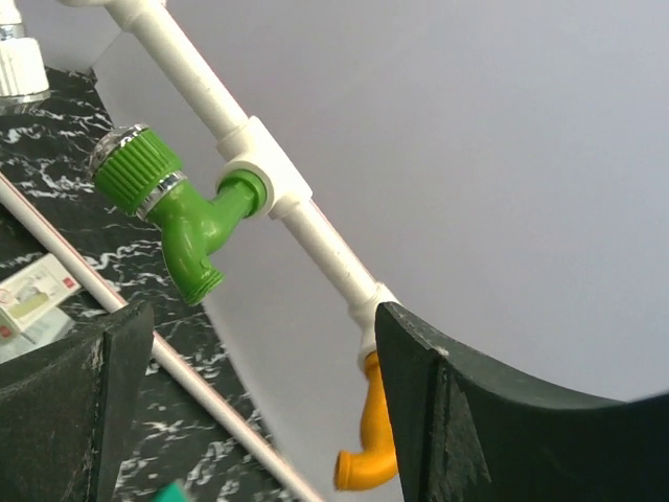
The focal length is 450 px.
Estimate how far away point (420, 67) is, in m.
0.65
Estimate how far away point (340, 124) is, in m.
0.71
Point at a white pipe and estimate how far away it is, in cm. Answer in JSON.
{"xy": [145, 26], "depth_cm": 27.0}
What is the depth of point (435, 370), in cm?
9.1
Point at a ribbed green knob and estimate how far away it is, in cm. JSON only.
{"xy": [139, 159], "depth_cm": 19.8}
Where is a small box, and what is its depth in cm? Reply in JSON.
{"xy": [19, 300], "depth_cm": 48.1}
